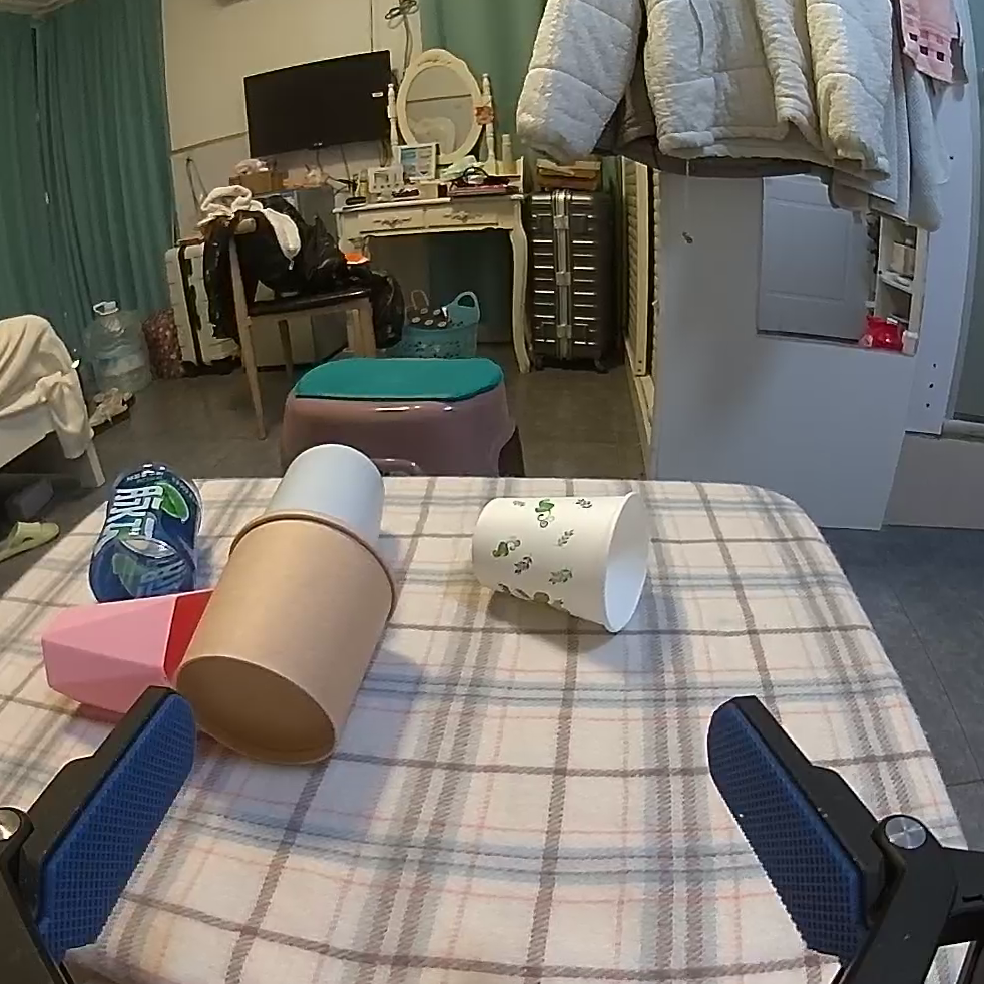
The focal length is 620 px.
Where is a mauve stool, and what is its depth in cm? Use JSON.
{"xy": [424, 416], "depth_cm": 79.9}
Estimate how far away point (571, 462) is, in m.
1.68
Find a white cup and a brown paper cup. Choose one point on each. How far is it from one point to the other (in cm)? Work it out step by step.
White cup: at (574, 555), depth ≈ 29.8 cm
Brown paper cup: at (285, 641), depth ≈ 23.2 cm
Difference across the image ≈ 12.8 cm
Depth difference = 29.8 - 23.2 = 6.6 cm
Total distance = √(difference across the image² + depth difference²) = √(12.8² + 6.6²) = 14.4 cm
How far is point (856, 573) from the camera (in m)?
1.14
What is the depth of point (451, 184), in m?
2.17
